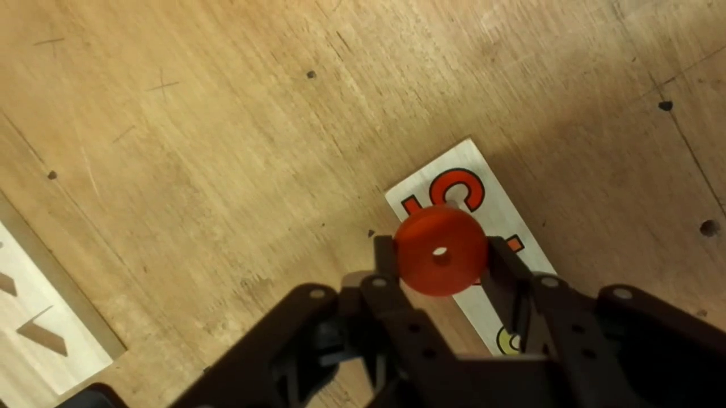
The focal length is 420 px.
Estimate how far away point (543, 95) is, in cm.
21.3
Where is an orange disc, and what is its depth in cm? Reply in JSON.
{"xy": [439, 277], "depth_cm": 16.5}
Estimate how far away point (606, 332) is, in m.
0.12
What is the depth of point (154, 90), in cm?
23.3
